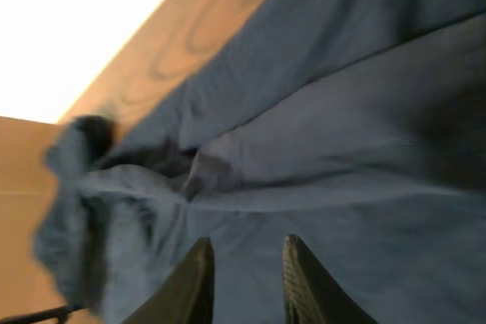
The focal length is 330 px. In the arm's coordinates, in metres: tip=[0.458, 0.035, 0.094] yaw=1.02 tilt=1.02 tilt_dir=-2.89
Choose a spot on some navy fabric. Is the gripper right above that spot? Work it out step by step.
Navy fabric: at (349, 154)
Going straight down, the gripper lands at: (401, 241)
Error right in the picture ≈ -0.019 m
Error up in the picture ≈ 0.045 m
Picture right, in the arm's axes = (cos(yaw), sin(yaw)) = (cos(1.02), sin(1.02)) = (0.523, 0.852)
Picture up, in the arm's axes = (-sin(yaw), cos(yaw)) = (-0.852, 0.523)
Move = error right · picture right + error up · picture up = -0.019 · (0.523, 0.852) + 0.045 · (-0.852, 0.523) = (-0.048, 0.007) m
Goal = tip + move = (0.458, 0.035) + (-0.048, 0.007) = (0.410, 0.042) m
Length of the move = √((-0.048)² + 0.007²) = 0.049 m
Lined up (within 0.02 m)? 0.049 ≥ 0.02, so no
